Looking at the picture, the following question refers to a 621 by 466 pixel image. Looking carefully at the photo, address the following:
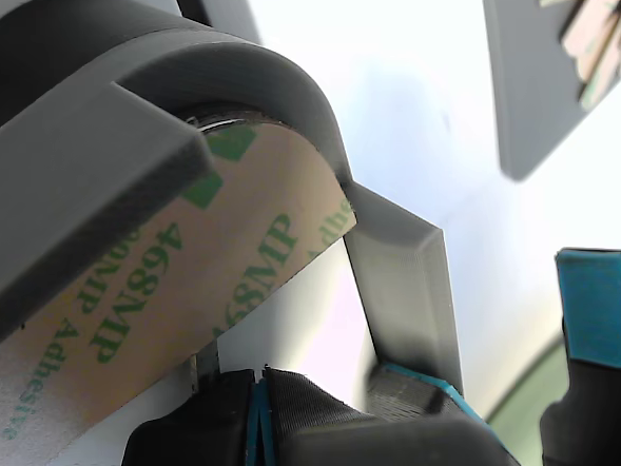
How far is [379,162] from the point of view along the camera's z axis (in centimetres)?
28.8

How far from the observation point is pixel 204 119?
10.0cm

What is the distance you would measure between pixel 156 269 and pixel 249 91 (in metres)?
0.031

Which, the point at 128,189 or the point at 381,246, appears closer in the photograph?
the point at 128,189

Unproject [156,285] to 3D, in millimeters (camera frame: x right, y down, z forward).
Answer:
(-22, 8, 104)

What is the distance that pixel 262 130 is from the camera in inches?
4.13

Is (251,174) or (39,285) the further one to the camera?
(251,174)

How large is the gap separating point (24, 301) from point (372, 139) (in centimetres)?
21.9

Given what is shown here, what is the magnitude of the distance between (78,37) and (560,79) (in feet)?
0.992

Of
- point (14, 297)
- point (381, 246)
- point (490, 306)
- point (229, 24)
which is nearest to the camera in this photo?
point (14, 297)

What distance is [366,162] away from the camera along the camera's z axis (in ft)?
0.929

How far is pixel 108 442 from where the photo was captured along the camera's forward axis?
111mm

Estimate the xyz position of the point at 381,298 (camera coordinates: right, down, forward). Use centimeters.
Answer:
(1.3, 1.3, 13.9)

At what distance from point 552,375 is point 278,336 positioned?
0.467 meters

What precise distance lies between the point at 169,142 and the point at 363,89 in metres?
0.192

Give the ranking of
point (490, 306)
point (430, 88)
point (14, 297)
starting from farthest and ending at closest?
1. point (490, 306)
2. point (430, 88)
3. point (14, 297)

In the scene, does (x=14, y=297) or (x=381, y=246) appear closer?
(x=14, y=297)

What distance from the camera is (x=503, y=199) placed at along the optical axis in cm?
37.2

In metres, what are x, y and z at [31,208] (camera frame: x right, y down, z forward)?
(-0.032, -0.003, 0.078)

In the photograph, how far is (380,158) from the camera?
0.943ft

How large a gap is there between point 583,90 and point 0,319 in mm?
374

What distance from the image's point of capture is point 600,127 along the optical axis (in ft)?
1.378

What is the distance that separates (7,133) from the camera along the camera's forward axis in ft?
0.299
